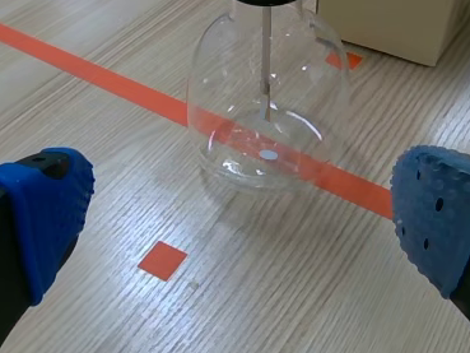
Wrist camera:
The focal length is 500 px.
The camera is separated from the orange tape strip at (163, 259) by 27.7 cm.
